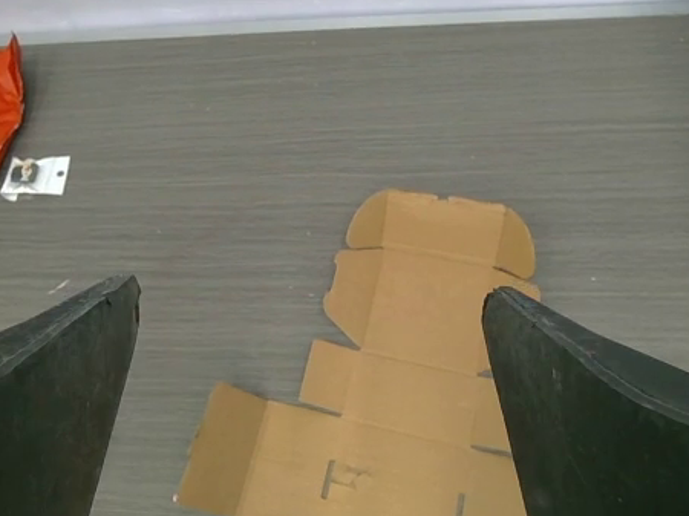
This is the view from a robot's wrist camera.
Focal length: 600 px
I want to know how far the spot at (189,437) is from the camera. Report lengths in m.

0.52 metres from the camera.

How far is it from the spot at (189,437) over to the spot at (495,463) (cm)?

The distance is about 25 centimetres.

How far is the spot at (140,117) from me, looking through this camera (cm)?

Approximately 66 centimetres.

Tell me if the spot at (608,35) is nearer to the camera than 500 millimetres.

no

